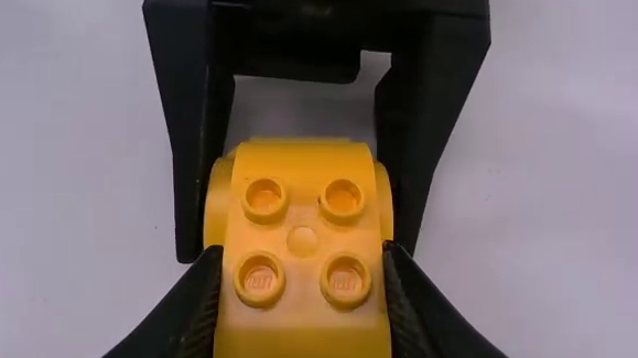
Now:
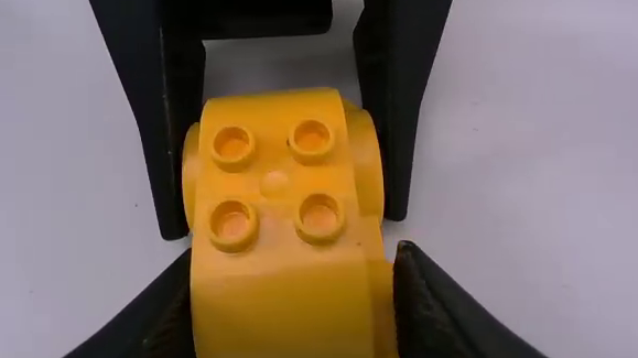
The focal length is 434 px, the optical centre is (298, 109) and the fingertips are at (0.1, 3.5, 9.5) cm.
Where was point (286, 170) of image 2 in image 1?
[315, 227]
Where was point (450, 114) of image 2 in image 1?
[460, 175]
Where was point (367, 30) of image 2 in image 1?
[391, 88]
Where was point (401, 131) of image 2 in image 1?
[417, 191]
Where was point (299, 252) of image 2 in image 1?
[323, 314]
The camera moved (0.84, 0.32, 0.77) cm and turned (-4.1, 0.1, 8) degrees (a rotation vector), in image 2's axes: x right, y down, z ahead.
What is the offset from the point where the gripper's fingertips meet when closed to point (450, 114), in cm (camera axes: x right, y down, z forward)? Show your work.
In image 1: (460, 175)
Lens distortion: small
With the camera's turn undone = (460, 175) rotated by (4.1, -0.1, -8) degrees = (464, 121)
Parallax in x = 464 - 450 = 14 px
Pixels from centre = 464 - 298 = 166 px
Depth = (focal length * move right - pixels from centre * move ahead) / parallax = (434 * 0.84 - 166 * 0.77) / 14 = (364.56 - 127.82) / 14 = 236.74 / 14 = 16.9 cm
Right of the camera = (x - centre x) * depth / focal length = (450 - 298) * 16.9 / 434 = 5.9 cm
Down from the camera = (y - centre y) * depth / focal length = (114 - 109) * 16.9 / 434 = 0.2 cm
Offset = (right, down, depth) - fingertips = (5.9, 0.2, 16.9) - (0.1, 3.5, 9.5) = (5.8, -3.3, 7.4) cm
Would closing now pinch that exact spot? no
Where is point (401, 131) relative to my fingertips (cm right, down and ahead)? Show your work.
In image 1: (417, 191)
Lens distortion: small
With the camera's turn undone = (417, 191) rotated by (4.1, -0.1, -8) degrees = (423, 142)
Parallax in x = 423 - 401 = 22 px
Pixels from centre = 423 - 298 = 125 px
Depth = (focal length * move right - pixels from centre * move ahead) / parallax = (434 * 0.84 - 125 * 0.77) / 22 = (364.56 - 96.25) / 22 = 268.31 / 22 = 12.2 cm
Right of the camera = (x - centre x) * depth / focal length = (401 - 298) * 12.2 / 434 = 2.9 cm
Down from the camera = (y - centre y) * depth / focal length = (131 - 109) * 12.2 / 434 = 0.6 cm
Offset = (right, down, depth) - fingertips = (2.9, 0.6, 12.2) - (0.1, 3.5, 9.5) = (2.8, -2.9, 2.7) cm
Would closing now pinch that exact spot? no
